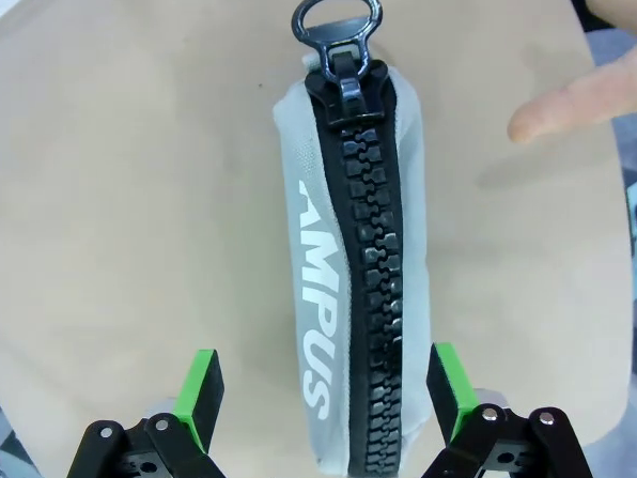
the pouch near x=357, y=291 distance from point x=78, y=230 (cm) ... 21.7
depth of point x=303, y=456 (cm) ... 26.1
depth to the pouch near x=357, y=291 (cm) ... 13.7
